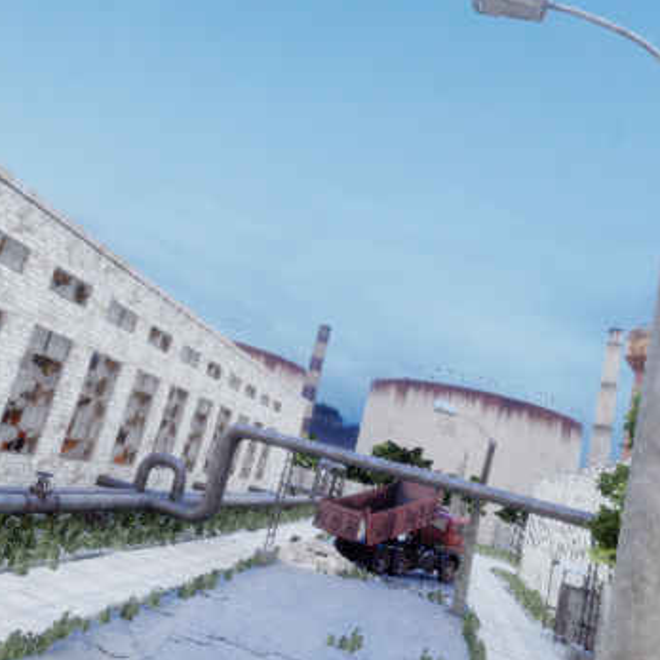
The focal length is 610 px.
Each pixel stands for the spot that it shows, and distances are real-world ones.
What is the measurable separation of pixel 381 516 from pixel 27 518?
1724cm

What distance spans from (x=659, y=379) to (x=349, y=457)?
810 inches

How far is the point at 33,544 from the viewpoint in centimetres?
1720

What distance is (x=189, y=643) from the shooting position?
1345 cm

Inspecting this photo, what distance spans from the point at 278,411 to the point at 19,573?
1817 inches

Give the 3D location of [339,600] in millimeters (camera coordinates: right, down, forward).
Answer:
(236, 9941, 22744)

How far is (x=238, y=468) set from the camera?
5161 centimetres

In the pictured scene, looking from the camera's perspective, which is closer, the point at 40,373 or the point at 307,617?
the point at 307,617

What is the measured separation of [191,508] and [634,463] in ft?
76.8

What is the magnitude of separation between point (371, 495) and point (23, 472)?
18.6 metres

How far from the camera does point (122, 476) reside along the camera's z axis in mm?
32507

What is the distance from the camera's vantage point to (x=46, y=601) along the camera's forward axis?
13.4 metres

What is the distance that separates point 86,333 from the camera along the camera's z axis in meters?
26.8

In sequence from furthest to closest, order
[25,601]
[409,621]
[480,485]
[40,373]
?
[40,373]
[480,485]
[409,621]
[25,601]

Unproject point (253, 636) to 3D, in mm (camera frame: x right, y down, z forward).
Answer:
(-1985, 7705, 15384)

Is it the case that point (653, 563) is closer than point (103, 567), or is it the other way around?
point (653, 563)

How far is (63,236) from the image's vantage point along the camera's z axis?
23958 mm

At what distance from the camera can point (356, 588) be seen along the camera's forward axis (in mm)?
26061

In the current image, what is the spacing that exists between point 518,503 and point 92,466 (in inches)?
774

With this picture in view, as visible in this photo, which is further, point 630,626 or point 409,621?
point 409,621

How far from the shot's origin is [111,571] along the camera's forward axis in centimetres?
1752

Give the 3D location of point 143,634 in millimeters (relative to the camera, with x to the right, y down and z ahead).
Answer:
(-4138, 6671, 13194)

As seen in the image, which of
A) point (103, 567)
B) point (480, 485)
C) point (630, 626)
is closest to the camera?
point (630, 626)
